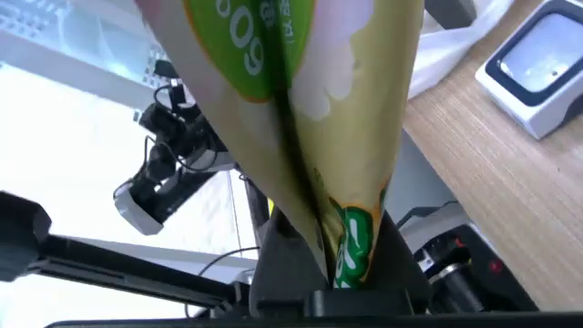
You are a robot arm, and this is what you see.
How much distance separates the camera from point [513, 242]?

331 millimetres

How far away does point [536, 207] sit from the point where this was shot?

323 millimetres

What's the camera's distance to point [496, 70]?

344 millimetres

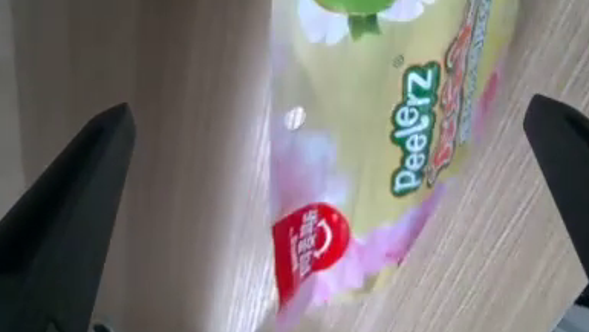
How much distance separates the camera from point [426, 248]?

389 millimetres

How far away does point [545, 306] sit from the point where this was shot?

382 millimetres

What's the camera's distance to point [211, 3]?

349 millimetres

